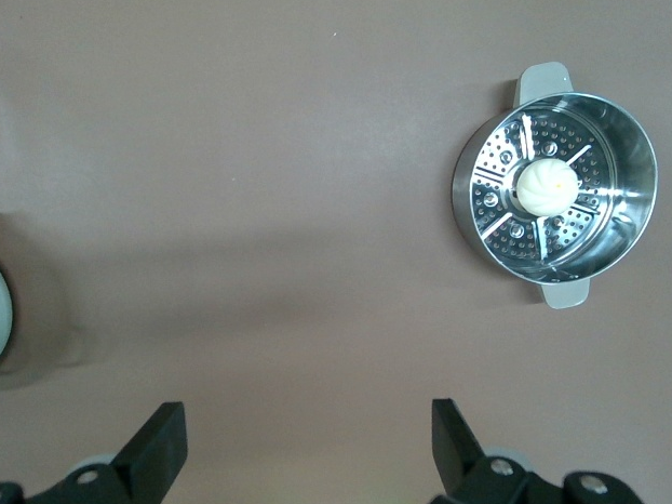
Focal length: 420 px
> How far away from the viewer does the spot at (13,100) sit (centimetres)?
55.5 cm.
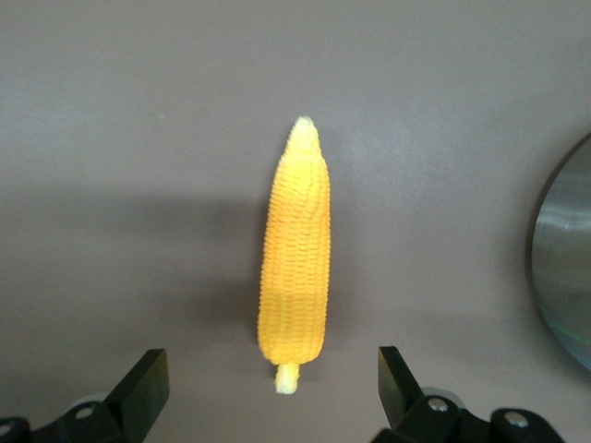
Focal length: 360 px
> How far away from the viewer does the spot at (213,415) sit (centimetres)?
29.0 cm.
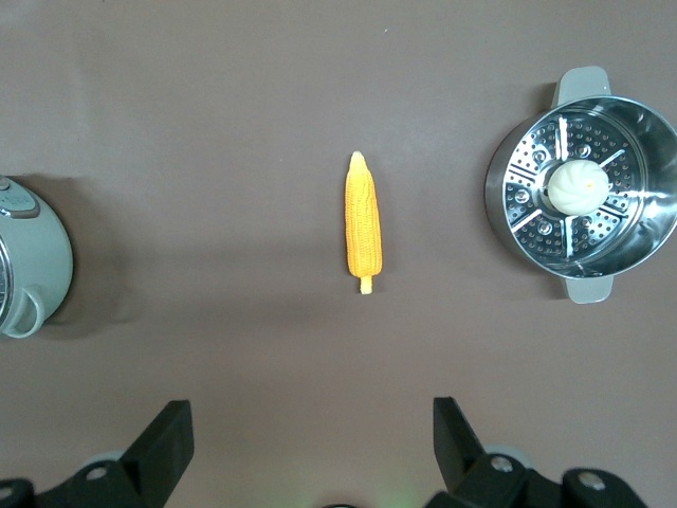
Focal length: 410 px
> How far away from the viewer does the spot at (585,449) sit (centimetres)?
66.8 cm.
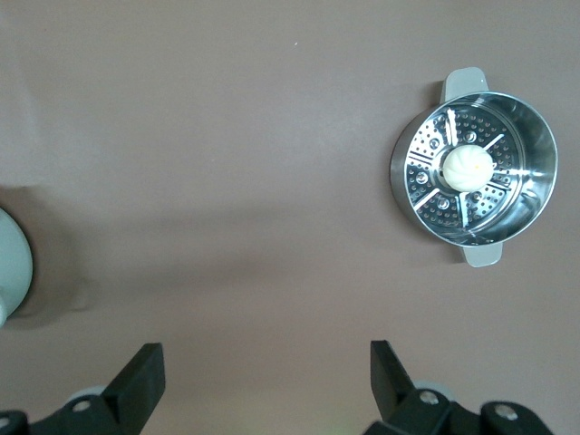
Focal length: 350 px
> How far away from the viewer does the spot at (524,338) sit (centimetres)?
65.5 cm.
